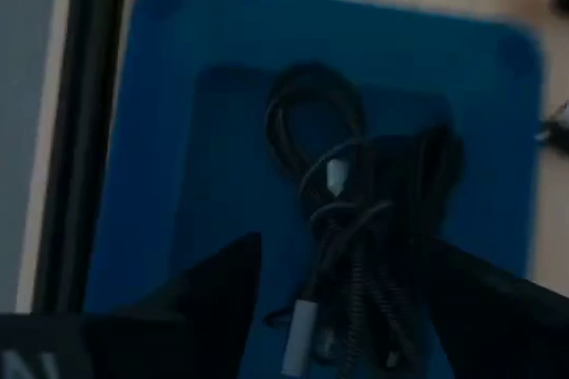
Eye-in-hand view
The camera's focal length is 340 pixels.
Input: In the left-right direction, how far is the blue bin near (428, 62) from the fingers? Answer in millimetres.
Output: 53 to the right
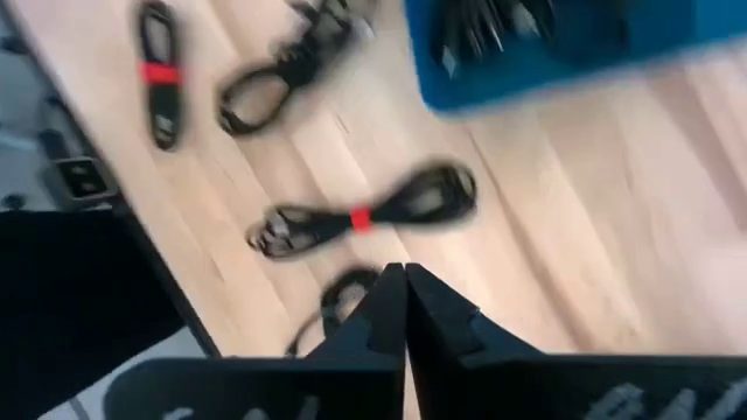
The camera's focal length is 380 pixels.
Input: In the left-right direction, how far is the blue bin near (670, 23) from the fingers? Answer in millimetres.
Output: 183 to the right
